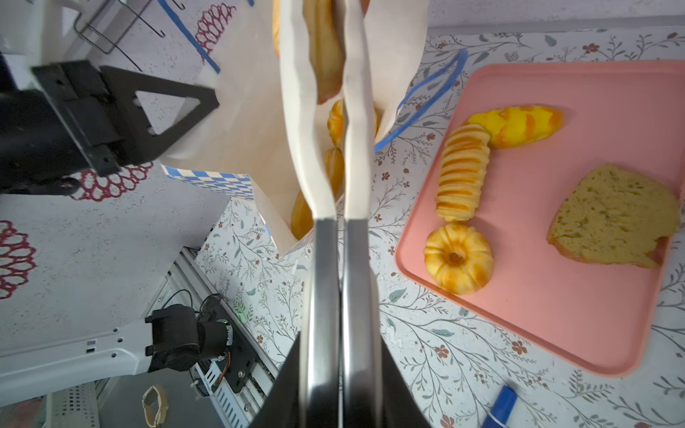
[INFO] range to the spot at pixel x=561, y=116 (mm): 327
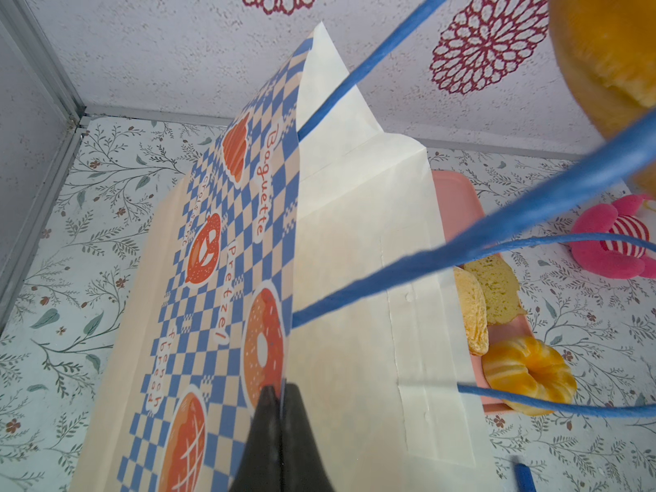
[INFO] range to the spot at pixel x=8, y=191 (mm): 357
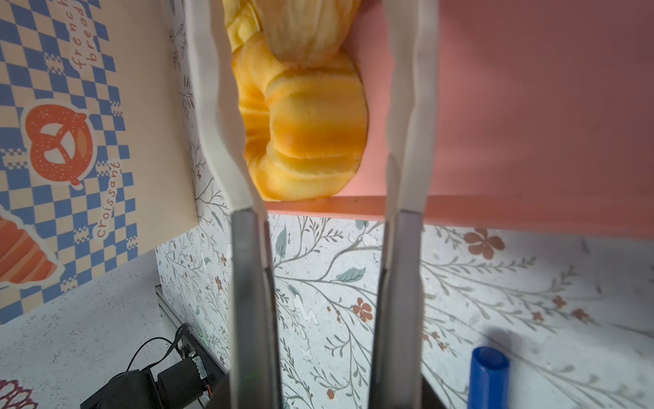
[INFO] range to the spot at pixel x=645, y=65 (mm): 76
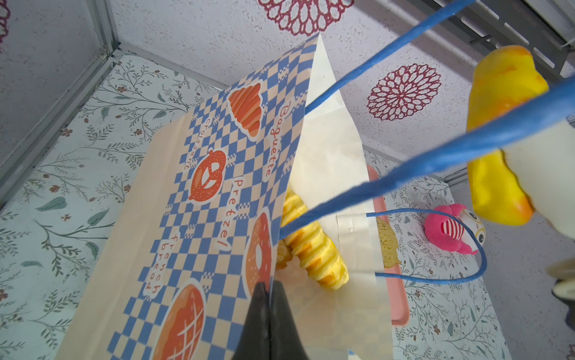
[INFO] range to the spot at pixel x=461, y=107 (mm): 562
